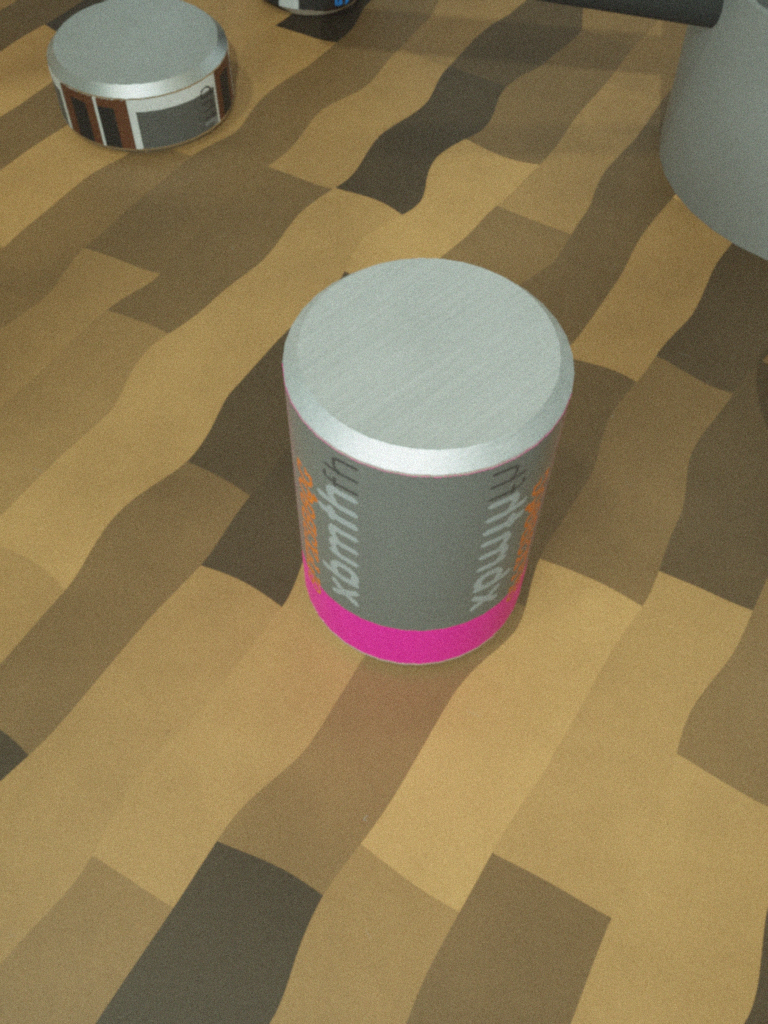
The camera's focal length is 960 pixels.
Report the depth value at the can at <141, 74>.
17.3 inches
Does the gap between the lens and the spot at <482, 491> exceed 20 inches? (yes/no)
no
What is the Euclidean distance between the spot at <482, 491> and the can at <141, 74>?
12.3 inches
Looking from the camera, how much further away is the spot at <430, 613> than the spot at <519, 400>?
1.9 inches
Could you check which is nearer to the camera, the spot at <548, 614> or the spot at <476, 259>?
the spot at <548, 614>
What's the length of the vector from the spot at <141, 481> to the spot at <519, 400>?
6.8 inches
